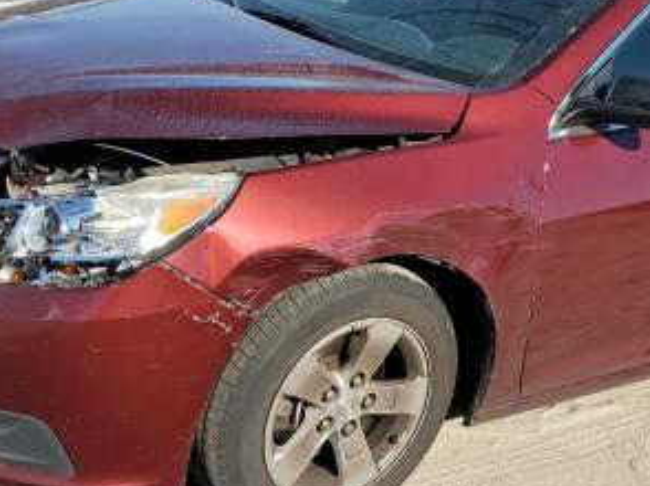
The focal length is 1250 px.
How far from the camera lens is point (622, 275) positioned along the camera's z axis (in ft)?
11.8

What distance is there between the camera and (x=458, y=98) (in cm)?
333

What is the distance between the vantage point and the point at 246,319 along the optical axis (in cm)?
292

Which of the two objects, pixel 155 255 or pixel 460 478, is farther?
pixel 460 478

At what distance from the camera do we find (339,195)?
9.90ft

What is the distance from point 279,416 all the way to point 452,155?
801 mm

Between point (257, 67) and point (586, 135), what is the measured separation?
3.06 feet

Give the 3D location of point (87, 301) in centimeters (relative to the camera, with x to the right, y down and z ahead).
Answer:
(-52, 13, 279)

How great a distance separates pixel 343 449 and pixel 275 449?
217 mm

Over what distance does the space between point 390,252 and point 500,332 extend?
0.49 metres

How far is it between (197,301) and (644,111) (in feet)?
4.42

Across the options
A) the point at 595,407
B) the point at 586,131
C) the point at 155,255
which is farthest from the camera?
the point at 595,407

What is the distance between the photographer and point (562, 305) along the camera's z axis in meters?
3.50

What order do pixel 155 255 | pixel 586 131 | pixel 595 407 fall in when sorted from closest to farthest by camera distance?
pixel 155 255 < pixel 586 131 < pixel 595 407

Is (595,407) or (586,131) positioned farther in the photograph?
(595,407)

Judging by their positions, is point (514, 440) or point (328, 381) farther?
point (514, 440)

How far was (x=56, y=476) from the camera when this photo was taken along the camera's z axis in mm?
2917

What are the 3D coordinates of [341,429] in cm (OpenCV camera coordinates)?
(4, 49, 325)

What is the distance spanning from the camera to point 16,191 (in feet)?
9.58

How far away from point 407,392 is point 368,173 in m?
0.63

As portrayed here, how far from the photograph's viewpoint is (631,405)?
434cm

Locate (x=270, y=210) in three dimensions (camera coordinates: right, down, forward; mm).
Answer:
(-124, -75, 2922)

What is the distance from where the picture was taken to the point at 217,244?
2.86 m
